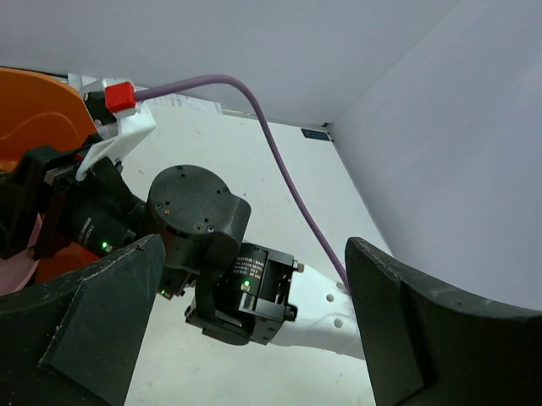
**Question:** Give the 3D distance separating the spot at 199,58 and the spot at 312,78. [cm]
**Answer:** 30.3 cm

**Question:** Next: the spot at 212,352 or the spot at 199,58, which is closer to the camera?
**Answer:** the spot at 212,352

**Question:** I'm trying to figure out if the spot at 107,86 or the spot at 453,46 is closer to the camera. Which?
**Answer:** the spot at 107,86

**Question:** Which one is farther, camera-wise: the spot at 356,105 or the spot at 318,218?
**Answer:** the spot at 356,105

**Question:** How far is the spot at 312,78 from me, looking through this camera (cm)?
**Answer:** 84.3 cm

